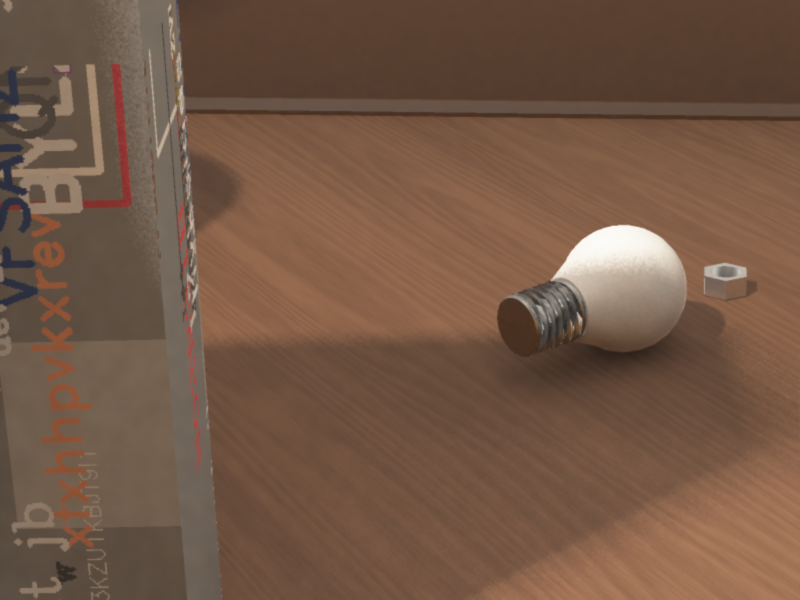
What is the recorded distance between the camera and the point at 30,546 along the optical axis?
1.046 feet

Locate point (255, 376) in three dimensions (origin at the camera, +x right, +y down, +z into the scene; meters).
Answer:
(-0.031, 0.017, 0.455)

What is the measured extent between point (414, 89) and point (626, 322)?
18.3 centimetres

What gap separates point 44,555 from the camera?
319mm

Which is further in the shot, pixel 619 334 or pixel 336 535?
pixel 619 334

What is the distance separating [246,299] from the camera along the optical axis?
1.625ft

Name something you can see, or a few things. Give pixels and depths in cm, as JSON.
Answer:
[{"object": "bulb", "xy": [600, 296], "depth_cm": 44.4}]

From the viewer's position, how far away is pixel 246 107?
0.624 meters

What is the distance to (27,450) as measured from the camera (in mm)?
313

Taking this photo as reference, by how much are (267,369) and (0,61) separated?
178 mm

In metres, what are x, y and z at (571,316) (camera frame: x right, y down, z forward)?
(0.036, 0.003, 0.442)

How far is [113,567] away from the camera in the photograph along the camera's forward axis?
1.050 ft

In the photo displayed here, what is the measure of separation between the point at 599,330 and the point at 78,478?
16.1cm

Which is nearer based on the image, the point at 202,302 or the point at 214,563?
the point at 214,563

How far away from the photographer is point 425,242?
1.725ft

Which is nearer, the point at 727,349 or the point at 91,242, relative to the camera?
the point at 91,242

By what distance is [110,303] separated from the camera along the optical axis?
0.303 m
